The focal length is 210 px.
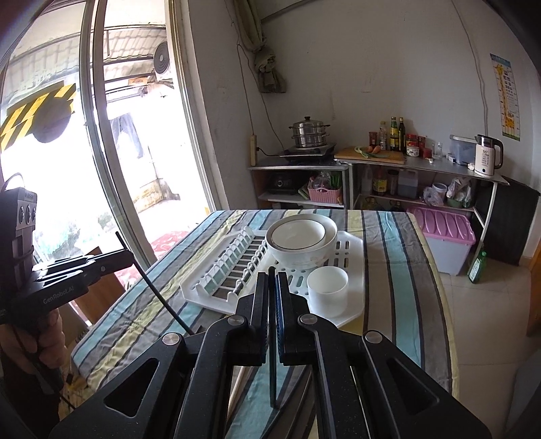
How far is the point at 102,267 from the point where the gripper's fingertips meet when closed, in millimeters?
159

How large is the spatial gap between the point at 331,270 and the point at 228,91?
1403 mm

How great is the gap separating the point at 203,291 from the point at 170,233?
2193mm

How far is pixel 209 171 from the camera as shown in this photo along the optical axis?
134.8 cm

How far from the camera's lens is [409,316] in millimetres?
280

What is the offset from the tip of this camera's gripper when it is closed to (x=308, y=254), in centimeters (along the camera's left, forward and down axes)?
(-7.3, 25.2, 1.6)

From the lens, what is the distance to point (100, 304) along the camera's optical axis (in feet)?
2.431

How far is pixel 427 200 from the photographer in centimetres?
118.0

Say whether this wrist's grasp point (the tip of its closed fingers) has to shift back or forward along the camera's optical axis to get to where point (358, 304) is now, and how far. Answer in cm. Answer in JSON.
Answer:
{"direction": "forward", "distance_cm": 18.8}

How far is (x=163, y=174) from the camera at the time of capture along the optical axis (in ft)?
10.521

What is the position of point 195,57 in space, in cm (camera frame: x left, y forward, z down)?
(46.4, 93.5, -107.6)

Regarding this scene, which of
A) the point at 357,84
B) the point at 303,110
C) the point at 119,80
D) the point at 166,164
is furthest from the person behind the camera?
the point at 166,164

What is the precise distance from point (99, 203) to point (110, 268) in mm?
1043

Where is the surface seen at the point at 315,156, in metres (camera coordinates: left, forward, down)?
(-0.297, 1.262, -0.450)

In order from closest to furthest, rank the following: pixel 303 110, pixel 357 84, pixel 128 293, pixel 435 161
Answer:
pixel 128 293 → pixel 435 161 → pixel 357 84 → pixel 303 110

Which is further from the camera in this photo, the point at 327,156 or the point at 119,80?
the point at 119,80

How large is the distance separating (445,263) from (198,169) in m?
1.818

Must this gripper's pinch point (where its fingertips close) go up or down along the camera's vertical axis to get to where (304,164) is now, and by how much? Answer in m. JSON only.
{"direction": "up", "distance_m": 0.442}

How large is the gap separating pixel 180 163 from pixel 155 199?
1256 mm

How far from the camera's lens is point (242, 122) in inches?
54.41

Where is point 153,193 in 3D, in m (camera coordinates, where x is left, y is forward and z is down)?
(2.169, 3.435, -0.623)

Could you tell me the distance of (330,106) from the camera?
4.629ft

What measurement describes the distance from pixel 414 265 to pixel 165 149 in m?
3.244

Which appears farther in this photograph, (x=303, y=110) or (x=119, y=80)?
(x=119, y=80)

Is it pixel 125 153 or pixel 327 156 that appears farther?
pixel 125 153

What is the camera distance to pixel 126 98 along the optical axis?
2.126 metres

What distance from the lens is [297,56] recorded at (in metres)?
1.290
